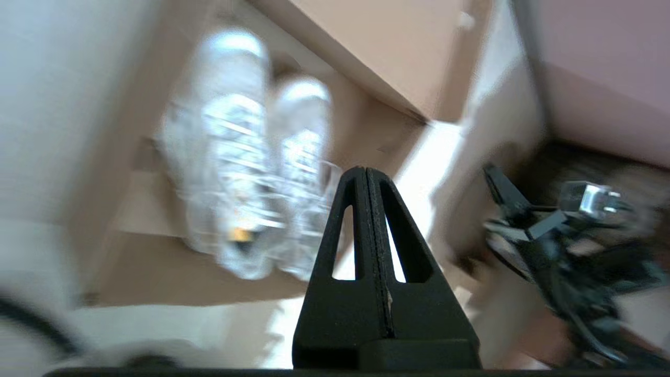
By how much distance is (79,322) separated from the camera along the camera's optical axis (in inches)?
17.03

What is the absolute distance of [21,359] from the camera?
1.324ft

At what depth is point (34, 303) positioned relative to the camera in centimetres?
38.6

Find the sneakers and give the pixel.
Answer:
(246,173)

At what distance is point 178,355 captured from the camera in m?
0.567

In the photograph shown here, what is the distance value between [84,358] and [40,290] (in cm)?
13.5

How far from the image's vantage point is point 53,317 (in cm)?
40.7

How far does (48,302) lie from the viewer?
39.5 cm

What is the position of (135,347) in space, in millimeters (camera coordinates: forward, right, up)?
(510, -303, -236)

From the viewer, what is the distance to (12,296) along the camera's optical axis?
366 mm

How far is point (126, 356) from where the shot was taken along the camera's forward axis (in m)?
0.505

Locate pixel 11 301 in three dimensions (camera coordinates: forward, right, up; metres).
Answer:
(0.367, -0.354, -0.119)
